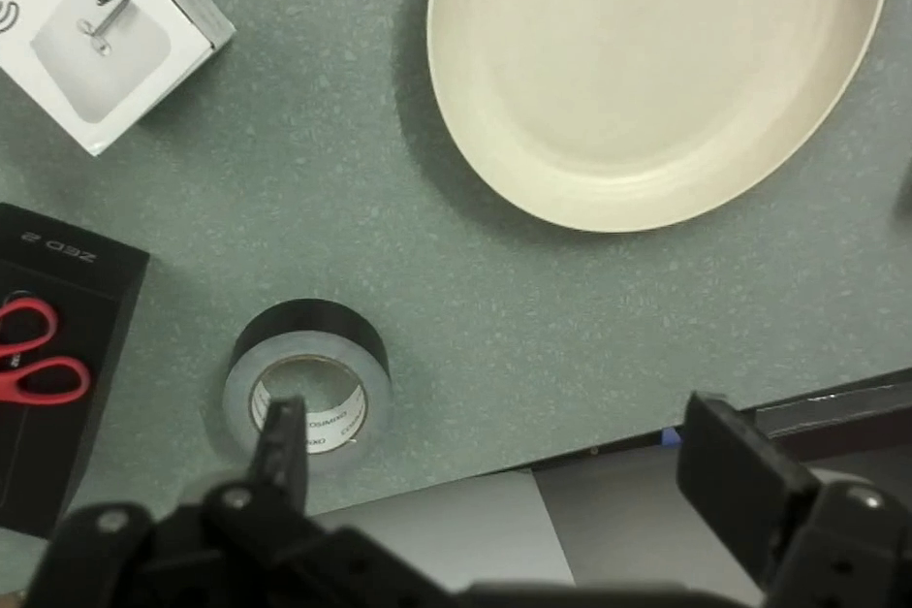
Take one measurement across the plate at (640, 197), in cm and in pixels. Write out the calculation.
Physical size ~ 23.6 cm
Edges: (438, 108), (833, 108)
Size in pixels = 833 - 438 = 395 px
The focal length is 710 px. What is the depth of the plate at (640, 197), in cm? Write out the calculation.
Depth = focal length * physical size / size in pixels = 710 * 23.6 / 395 = 42.4 cm
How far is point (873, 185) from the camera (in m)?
0.477
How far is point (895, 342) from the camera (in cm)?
53.4
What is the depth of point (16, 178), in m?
0.462
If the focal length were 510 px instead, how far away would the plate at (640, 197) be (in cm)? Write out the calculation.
Depth = focal length * physical size / size in pixels = 510 * 23.6 / 395 = 30.5 cm
